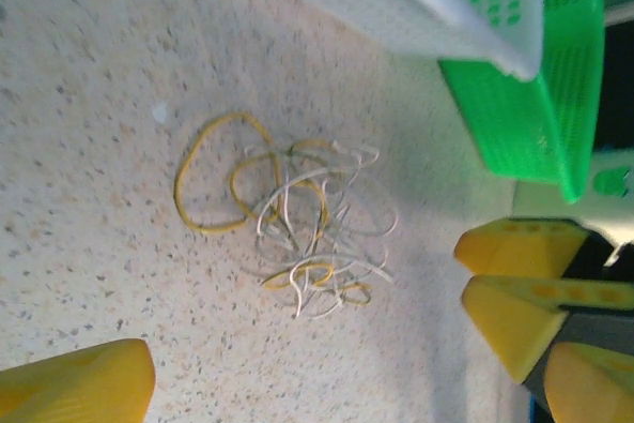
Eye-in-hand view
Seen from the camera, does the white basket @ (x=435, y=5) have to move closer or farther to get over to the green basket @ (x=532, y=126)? Farther.
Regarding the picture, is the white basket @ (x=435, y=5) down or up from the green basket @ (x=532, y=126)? Up.
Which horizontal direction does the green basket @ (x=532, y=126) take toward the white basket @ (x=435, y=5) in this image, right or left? Left.
